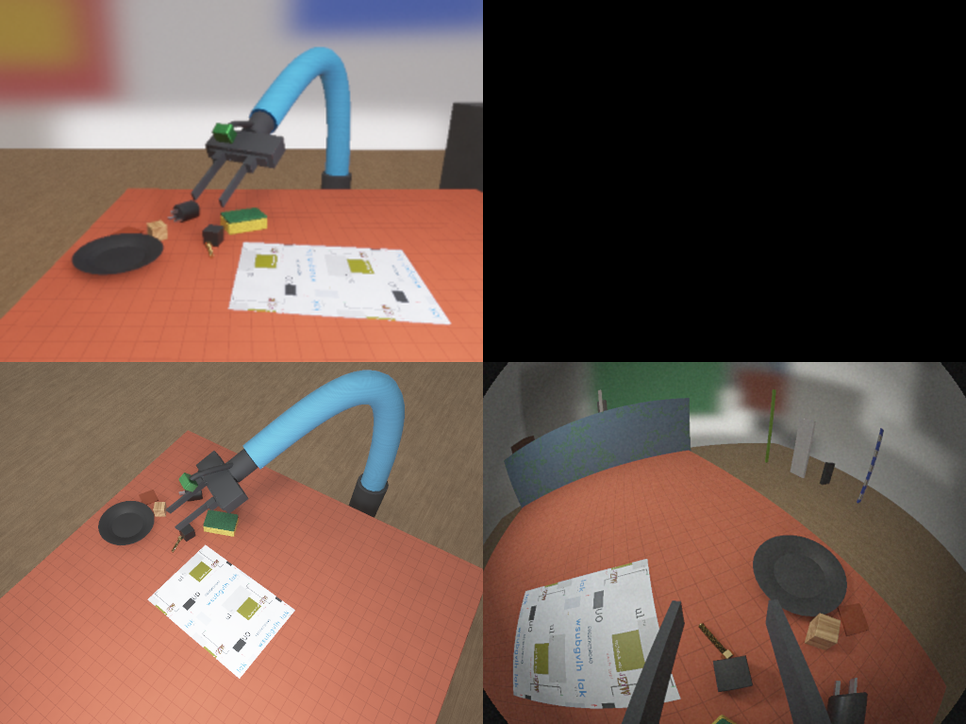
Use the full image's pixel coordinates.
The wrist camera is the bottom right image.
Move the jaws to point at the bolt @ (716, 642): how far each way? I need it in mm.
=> Left by 9 mm; down by 78 mm
